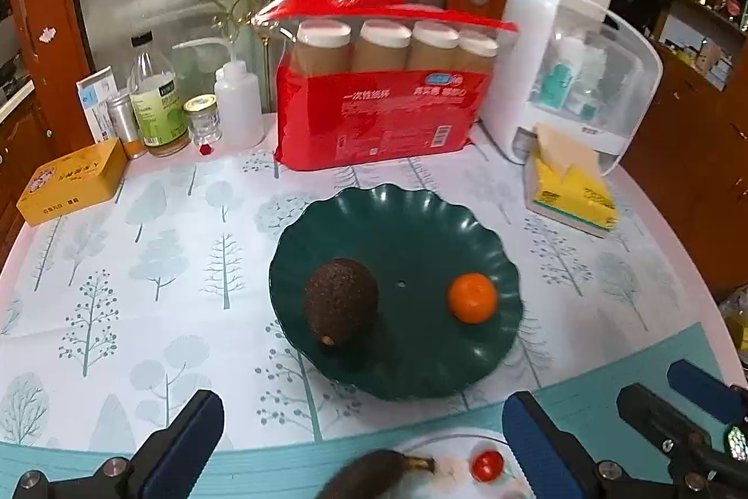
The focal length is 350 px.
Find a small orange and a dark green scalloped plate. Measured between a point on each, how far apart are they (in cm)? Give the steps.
Small orange: at (472, 295), depth ≈ 29.7 cm
Dark green scalloped plate: at (416, 242), depth ≈ 36.3 cm
Gap across the image ≈ 6.9 cm
Depth gap = 36.3 − 29.7 = 6.6 cm
Distance = √(gap across the image² + depth gap²) = √(6.9² + 6.6²) = 9.5 cm
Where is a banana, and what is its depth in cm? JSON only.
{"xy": [362, 480], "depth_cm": 21.7}
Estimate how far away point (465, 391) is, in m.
0.287
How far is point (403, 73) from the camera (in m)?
0.325
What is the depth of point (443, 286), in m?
0.336
